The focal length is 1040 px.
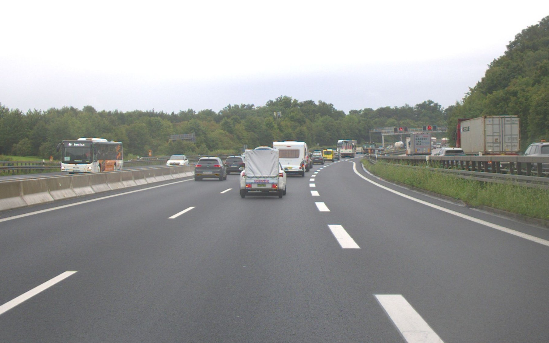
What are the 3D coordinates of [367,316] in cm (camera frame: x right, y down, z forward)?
(90, 139, 1005)

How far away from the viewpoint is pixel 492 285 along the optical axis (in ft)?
41.8

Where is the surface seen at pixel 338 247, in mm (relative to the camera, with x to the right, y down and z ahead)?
(1093, 1296, 17859)

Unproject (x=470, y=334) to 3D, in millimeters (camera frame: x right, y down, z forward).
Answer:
(1691, 1393, 8978)

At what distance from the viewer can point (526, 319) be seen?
9989mm

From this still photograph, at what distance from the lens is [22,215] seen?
26284mm

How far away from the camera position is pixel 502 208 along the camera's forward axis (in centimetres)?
3013

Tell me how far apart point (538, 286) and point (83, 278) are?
560 centimetres

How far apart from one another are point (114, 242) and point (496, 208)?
1546 centimetres

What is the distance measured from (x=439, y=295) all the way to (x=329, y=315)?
2.04 meters

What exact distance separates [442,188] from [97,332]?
34.8 m

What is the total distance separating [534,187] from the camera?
26.0 meters

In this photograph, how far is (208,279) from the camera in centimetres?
1295

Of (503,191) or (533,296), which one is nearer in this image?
(533,296)

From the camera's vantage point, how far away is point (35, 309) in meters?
10.4

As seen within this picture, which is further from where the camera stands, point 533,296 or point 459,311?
point 533,296

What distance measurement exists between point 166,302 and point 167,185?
137 ft

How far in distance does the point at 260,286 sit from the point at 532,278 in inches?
138

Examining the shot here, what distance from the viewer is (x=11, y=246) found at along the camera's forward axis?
58.1ft

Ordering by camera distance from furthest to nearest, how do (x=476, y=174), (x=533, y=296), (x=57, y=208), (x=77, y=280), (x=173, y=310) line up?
(x=476, y=174)
(x=57, y=208)
(x=77, y=280)
(x=533, y=296)
(x=173, y=310)

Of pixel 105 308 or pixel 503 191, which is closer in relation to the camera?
pixel 105 308

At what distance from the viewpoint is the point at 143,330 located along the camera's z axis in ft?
30.1

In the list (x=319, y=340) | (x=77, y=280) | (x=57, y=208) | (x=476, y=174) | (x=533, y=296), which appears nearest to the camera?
(x=319, y=340)
